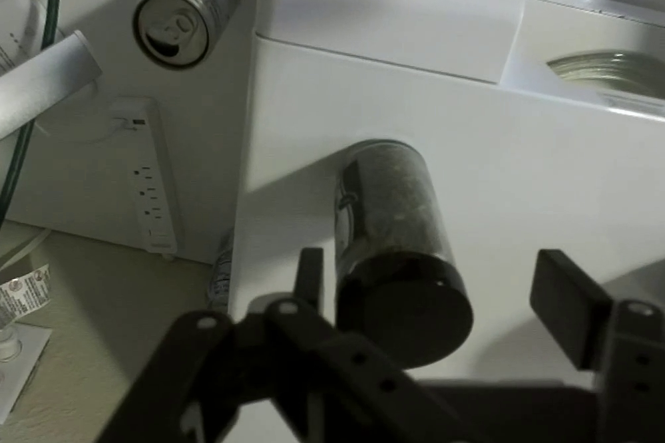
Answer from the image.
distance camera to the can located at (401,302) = 15.0 cm
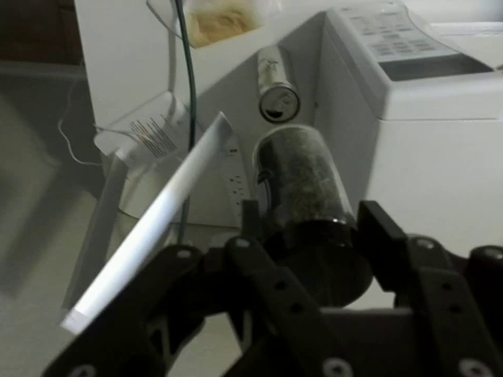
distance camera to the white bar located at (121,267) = 42.0 cm
